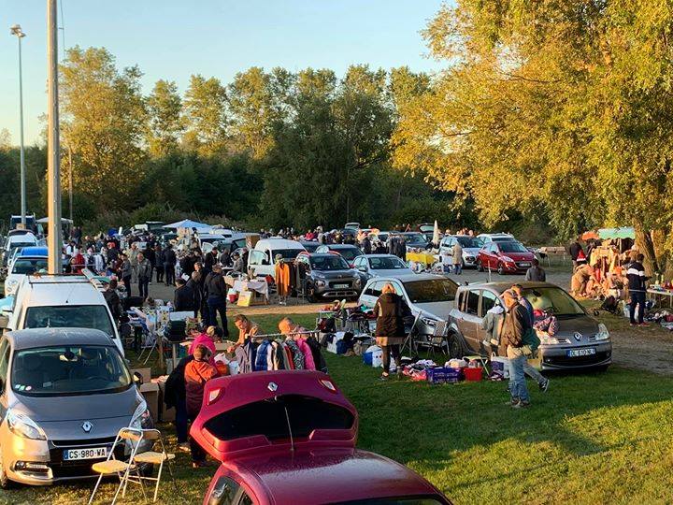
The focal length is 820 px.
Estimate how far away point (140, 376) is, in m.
12.418
